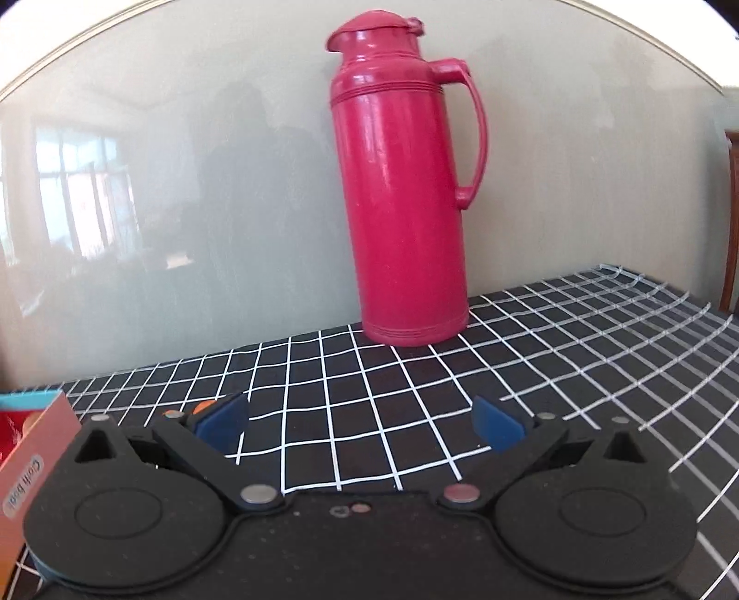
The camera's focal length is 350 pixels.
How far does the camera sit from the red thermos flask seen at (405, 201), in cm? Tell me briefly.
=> Measured from the camera, the red thermos flask seen at (405, 201) is 33.5 centimetres away.
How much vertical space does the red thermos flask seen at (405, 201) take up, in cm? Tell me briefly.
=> The red thermos flask seen at (405, 201) stands 35.9 centimetres high.
